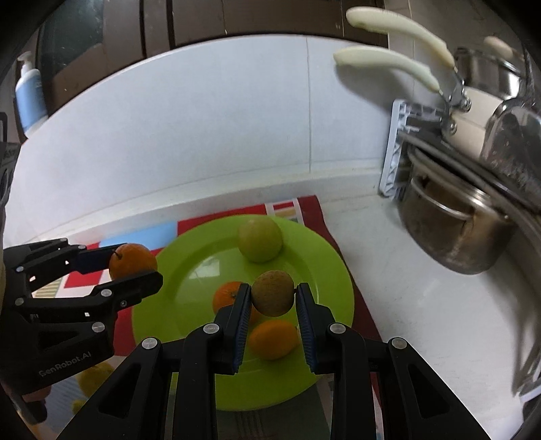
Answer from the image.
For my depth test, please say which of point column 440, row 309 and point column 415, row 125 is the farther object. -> point column 415, row 125
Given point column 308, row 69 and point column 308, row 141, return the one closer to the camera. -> point column 308, row 69
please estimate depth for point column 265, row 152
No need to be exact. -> 26 centimeters
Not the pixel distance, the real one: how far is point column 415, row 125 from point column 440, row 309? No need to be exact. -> 25 centimeters
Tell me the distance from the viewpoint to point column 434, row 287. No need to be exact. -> 18 centimeters
